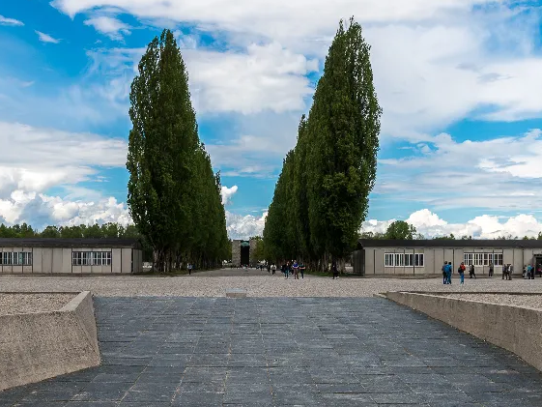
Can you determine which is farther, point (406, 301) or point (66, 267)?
point (66, 267)

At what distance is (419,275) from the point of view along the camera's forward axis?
6208 centimetres

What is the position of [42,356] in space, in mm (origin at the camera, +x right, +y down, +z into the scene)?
(-3053, 2040, 10461)

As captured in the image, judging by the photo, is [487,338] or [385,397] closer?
[385,397]

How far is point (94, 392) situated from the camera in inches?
372

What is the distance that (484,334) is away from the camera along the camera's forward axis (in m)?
14.5

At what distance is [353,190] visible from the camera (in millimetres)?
56065

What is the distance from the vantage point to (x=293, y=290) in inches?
1310

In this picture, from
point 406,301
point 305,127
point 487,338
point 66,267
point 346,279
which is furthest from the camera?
point 305,127

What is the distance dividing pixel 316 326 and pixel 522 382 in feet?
24.0

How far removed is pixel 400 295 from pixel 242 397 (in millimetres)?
15080

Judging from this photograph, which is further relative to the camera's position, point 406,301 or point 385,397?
point 406,301

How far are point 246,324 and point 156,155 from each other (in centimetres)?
4262

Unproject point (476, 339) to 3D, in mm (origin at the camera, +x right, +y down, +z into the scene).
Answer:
(3773, 2496, 14642)

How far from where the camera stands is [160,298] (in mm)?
25116

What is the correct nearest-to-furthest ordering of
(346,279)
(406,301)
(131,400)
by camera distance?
(131,400)
(406,301)
(346,279)

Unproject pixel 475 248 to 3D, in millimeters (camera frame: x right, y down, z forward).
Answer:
(16284, 3589, 63164)

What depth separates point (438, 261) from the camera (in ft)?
208

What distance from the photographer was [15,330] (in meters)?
10.2

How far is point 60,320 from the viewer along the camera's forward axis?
11268mm

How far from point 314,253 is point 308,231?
2.07m

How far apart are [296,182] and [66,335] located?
63.0 metres

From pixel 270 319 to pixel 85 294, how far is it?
4.37 m
